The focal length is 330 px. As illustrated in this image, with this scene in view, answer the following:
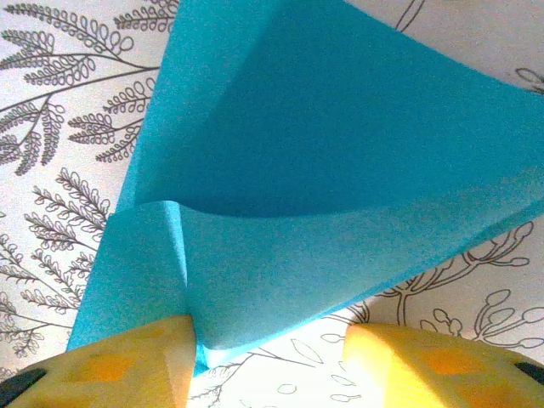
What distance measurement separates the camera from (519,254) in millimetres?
72

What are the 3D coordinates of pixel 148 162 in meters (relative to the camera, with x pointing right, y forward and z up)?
(-0.029, 0.077, 0.010)

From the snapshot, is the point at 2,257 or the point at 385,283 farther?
the point at 2,257

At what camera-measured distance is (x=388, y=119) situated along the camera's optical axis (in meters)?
0.064

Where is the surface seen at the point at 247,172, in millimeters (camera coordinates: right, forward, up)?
(-6, 73, 7)

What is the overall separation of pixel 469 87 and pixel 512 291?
0.159 feet

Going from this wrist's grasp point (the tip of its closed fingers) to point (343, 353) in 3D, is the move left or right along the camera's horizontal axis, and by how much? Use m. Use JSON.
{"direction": "right", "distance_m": 0.018}

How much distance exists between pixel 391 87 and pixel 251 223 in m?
0.040

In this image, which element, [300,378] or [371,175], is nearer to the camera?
[371,175]

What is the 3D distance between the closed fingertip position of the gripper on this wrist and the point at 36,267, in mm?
75

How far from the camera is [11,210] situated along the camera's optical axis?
9.2 cm

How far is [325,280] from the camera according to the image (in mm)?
78

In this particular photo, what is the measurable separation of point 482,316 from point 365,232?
3.8 centimetres

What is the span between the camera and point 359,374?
0.090 meters

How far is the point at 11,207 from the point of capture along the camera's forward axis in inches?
3.61

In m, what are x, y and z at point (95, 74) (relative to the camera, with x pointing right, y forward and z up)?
(-0.040, 0.073, 0.029)

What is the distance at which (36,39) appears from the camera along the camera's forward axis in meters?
0.072

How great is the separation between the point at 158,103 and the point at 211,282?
4.4cm

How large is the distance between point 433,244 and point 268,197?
37 mm

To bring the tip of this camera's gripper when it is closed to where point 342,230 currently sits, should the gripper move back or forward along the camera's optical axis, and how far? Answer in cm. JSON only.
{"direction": "back", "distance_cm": 2.1}

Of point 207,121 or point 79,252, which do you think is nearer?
point 207,121

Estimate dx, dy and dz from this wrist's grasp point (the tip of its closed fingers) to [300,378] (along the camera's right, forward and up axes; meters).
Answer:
(0.007, 0.005, -0.016)

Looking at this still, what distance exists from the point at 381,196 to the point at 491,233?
2.5cm

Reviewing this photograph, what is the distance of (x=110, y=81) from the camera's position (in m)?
0.073

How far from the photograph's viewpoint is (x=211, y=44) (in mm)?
65
